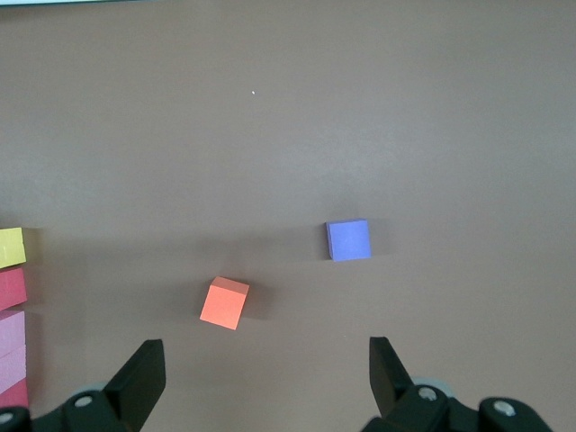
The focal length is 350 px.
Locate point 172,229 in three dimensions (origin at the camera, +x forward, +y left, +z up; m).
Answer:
(0.604, 0.205, -0.022)

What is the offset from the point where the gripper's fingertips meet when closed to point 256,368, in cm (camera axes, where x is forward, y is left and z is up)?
(45.6, 5.0, -21.0)

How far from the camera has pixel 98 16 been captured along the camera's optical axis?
581mm

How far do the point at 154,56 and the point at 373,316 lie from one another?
58.5 centimetres

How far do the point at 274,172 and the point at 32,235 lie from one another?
43.9cm

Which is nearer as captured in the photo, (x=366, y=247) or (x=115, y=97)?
(x=366, y=247)

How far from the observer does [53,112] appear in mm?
592

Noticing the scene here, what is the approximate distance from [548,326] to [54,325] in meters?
0.878

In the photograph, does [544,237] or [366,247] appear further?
[544,237]

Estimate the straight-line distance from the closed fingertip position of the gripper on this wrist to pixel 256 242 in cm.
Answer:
44.4

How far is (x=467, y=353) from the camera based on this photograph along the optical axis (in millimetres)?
615

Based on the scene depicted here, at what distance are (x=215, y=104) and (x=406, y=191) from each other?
0.357 metres

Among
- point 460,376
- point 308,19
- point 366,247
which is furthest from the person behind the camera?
point 460,376

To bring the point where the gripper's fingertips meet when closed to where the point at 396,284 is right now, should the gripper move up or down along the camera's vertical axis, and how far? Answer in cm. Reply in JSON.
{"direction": "down", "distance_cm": 5.8}

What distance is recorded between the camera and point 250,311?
2.011ft

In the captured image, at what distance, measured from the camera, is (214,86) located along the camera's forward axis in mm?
587

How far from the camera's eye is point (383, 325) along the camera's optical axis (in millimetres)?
613

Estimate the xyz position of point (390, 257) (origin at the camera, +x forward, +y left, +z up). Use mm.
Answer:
(605, -174, -70)

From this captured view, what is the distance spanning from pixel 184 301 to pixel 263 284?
143 mm

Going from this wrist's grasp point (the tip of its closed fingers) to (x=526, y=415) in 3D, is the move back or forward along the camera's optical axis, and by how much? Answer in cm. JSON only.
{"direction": "back", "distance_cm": 7.1}

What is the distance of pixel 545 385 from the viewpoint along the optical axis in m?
0.618

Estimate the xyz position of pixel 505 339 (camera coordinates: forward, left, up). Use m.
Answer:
(0.613, -0.382, -0.218)

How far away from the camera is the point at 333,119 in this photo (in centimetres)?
59.0

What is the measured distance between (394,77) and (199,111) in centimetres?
33.5

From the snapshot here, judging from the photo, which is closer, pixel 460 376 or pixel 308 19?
pixel 308 19

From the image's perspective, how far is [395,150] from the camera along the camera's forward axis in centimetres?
59.3

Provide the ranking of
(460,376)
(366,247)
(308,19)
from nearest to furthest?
(366,247), (308,19), (460,376)
